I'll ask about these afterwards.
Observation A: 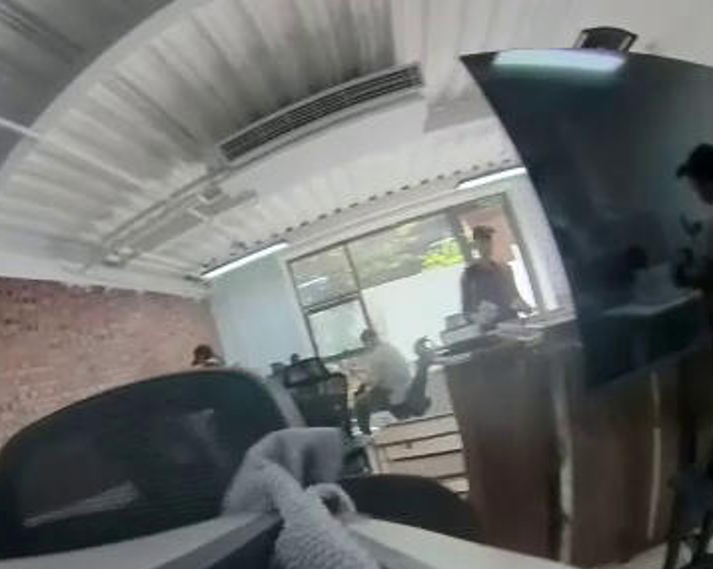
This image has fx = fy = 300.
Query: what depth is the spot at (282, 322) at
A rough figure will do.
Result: approximately 4.0 meters
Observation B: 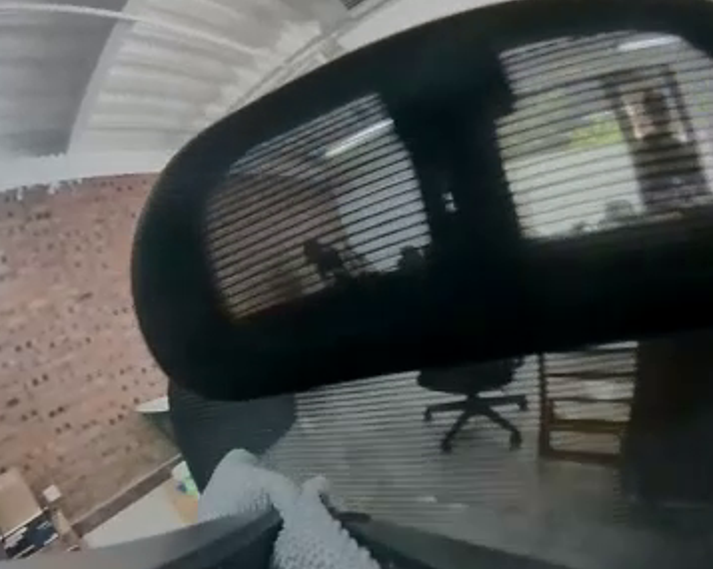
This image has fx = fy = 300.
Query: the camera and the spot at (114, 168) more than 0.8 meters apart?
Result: yep
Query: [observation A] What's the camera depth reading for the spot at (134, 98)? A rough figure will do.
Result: approximately 1.4 meters
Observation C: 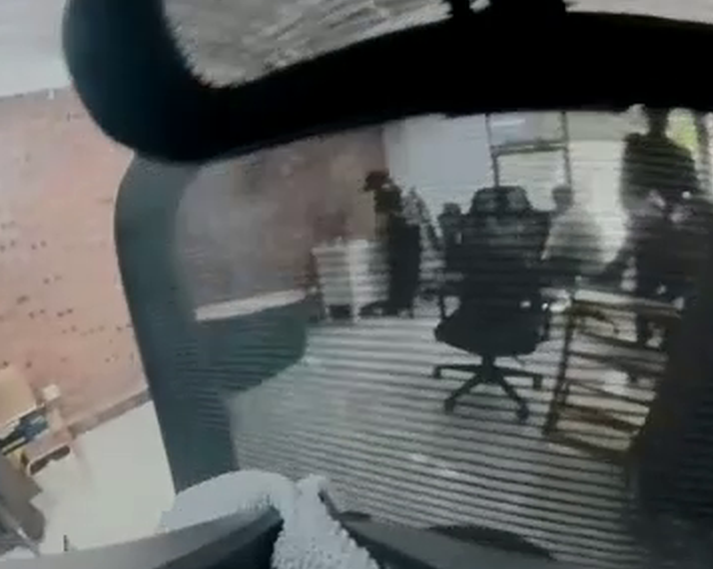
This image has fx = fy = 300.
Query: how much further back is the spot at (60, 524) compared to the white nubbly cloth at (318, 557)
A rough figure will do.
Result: approximately 0.6 meters
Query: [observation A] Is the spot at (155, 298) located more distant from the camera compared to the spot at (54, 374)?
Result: yep
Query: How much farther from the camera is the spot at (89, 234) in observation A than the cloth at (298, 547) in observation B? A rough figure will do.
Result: 2.1 meters
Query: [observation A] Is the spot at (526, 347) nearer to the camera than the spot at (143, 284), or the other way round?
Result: the spot at (526, 347)
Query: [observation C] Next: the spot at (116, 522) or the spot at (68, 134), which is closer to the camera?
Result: the spot at (116, 522)
